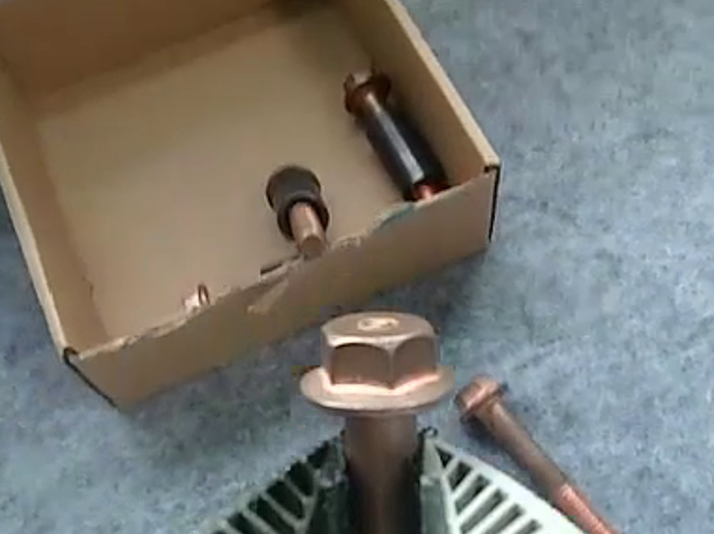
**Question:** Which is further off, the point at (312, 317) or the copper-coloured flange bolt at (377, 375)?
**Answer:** the point at (312, 317)

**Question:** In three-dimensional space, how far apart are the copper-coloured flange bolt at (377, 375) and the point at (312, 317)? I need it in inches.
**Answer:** 7.9 inches

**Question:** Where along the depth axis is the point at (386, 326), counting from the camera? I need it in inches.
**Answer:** 4.4 inches

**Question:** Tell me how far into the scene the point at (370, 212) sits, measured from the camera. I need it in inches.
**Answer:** 13.1 inches

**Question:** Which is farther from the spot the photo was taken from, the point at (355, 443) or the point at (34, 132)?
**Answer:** the point at (34, 132)

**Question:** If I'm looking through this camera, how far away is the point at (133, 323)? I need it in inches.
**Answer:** 12.7 inches

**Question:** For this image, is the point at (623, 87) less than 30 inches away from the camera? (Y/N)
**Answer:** Y

